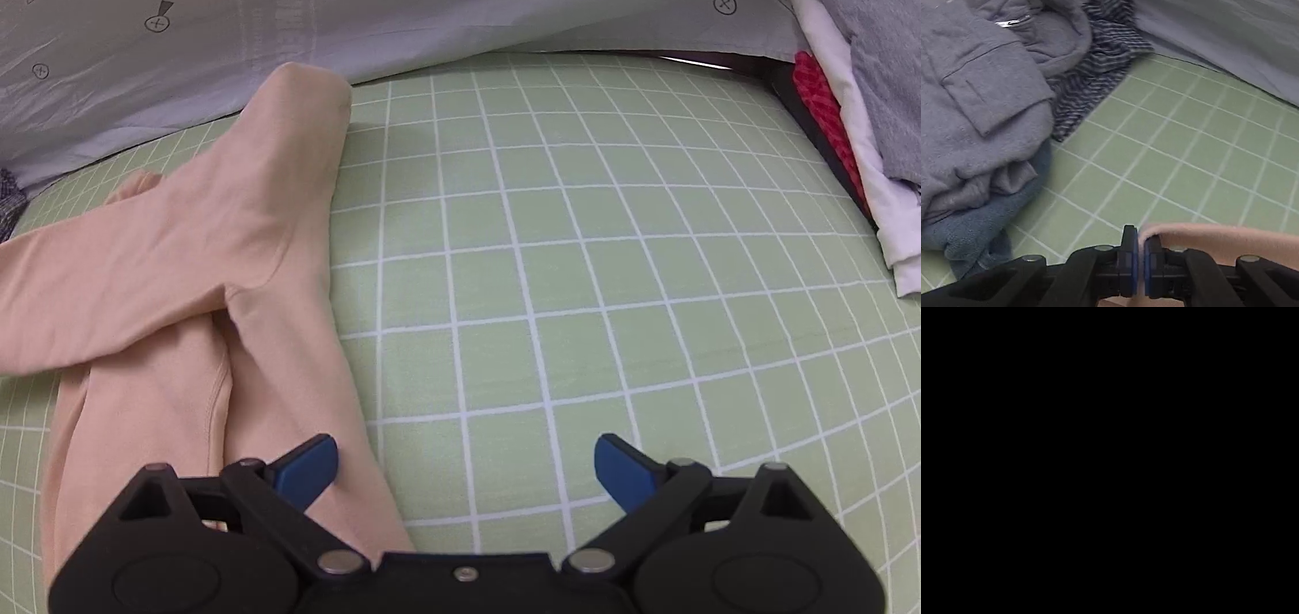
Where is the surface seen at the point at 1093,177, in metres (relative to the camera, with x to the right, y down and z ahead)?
(-0.015, 0.023, 0.317)

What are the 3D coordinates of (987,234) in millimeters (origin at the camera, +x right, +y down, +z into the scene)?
(-97, 62, 239)

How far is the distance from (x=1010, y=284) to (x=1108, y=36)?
1.276 feet

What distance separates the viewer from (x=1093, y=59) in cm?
40.6

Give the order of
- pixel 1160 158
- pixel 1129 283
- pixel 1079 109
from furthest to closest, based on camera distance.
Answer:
pixel 1079 109
pixel 1160 158
pixel 1129 283

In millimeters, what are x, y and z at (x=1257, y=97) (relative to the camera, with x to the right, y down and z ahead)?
(185, -71, 381)

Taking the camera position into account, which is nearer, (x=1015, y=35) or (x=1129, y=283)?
(x=1129, y=283)

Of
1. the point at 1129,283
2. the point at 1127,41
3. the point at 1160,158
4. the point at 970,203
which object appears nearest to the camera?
the point at 1129,283

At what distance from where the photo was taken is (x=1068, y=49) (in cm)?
36.7

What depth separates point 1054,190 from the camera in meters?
0.309

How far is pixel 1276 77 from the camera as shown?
14.61 inches

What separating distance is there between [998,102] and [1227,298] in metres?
0.257

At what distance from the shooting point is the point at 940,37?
12.14 inches

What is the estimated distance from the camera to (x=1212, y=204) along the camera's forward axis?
289 millimetres

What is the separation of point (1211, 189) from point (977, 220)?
20.9 cm

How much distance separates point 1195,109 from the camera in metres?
0.371

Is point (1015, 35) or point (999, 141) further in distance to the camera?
point (1015, 35)

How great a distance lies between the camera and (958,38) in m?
0.304

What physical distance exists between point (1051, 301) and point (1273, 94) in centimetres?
39.3

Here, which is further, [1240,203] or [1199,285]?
[1240,203]

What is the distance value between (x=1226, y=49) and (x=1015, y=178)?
0.307m

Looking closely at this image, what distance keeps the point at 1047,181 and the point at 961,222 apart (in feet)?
0.335

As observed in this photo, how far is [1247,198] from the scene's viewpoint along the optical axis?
11.39 inches
